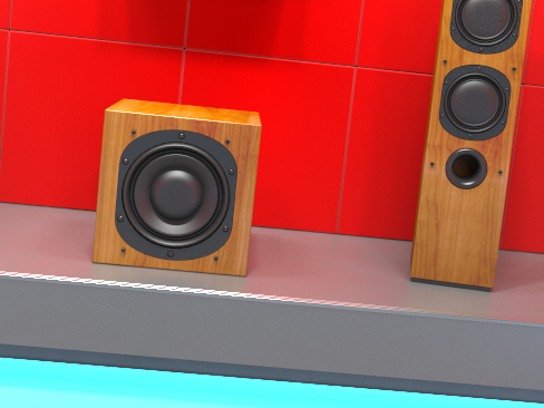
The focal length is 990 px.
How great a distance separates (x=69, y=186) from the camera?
2897 mm

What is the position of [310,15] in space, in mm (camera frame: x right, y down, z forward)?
(111, -546, 2831)

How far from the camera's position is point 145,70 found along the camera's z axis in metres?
2.84

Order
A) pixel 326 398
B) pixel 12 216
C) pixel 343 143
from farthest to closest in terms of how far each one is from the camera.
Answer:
pixel 343 143 > pixel 12 216 > pixel 326 398

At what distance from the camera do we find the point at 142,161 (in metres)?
2.27

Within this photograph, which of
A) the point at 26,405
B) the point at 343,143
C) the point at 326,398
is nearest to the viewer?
the point at 26,405

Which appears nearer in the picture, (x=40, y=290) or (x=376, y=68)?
(x=40, y=290)

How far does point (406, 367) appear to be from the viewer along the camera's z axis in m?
2.20

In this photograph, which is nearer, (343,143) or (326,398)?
(326,398)

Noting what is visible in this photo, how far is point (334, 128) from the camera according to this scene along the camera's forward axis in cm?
289

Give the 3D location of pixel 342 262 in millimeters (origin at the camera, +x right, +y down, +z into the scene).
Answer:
(185, 152, 2587)

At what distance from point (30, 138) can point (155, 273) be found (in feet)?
2.66

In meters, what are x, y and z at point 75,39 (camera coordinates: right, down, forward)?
(-0.56, -0.47, 2.82)

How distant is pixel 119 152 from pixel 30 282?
36cm

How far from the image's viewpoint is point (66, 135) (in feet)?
9.42

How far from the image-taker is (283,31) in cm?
284

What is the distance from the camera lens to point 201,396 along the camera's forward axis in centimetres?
225

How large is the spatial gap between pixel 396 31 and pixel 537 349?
42.2 inches

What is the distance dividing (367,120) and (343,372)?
938 mm

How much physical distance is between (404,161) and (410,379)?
2.46ft

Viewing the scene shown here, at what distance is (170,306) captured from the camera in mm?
2154

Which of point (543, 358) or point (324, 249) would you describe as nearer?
point (543, 358)

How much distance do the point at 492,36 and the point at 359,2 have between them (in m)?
0.60
